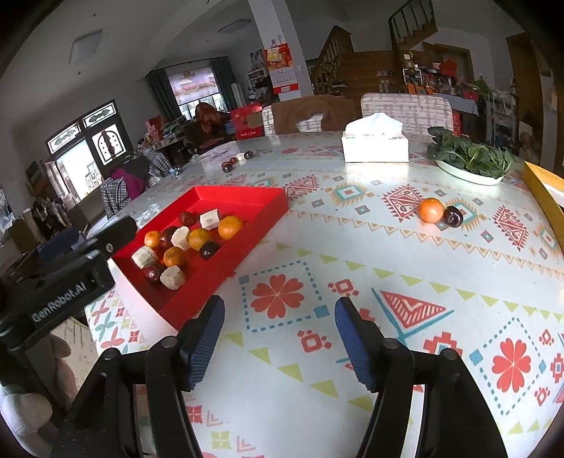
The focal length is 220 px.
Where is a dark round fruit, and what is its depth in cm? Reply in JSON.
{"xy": [453, 218], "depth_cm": 20.0}
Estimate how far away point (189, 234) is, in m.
0.31
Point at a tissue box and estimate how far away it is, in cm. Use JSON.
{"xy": [359, 148], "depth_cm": 38.4}
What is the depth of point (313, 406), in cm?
12.2
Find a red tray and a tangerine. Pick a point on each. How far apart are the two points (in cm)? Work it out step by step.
Red tray: pixel (265, 214), depth ≈ 28.5 cm
Tangerine: pixel (230, 224), depth ≈ 27.8 cm
Gap in the image plane ≈ 4.8 cm
Depth gap = 28.5 - 27.8 = 0.7 cm
Straight-line distance = √(gap in the image plane² + depth gap²) = √(4.8² + 0.7²) = 4.9 cm
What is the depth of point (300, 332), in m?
0.17
